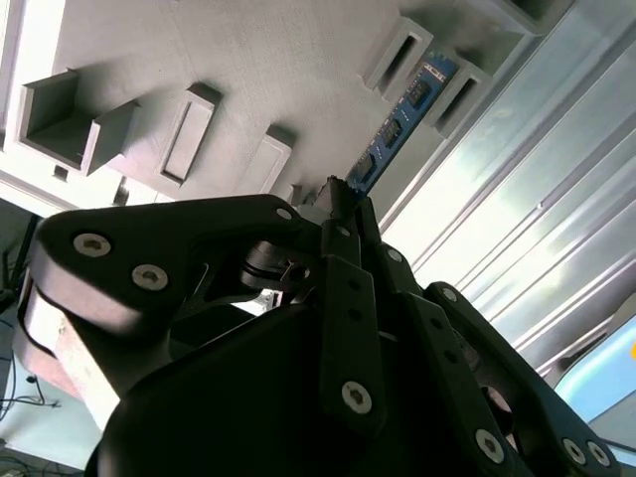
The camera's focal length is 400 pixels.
Ranking the surface at (476, 441) and the holder block at pixel (189, 137) by distance from the camera, which comes out farther? the holder block at pixel (189, 137)
Identify the one closer to the camera: the surface at (111, 297) or the surface at (383, 79). the surface at (111, 297)
Quick one: depth of the surface at (185, 168)? 231 mm
is the camera less than 30 mm away from the surface at (124, 423)
Return a boolean. false
Compute the depth of the surface at (536, 198) in camera coordinates. 249 mm
the depth at the surface at (17, 213)? 1255 mm
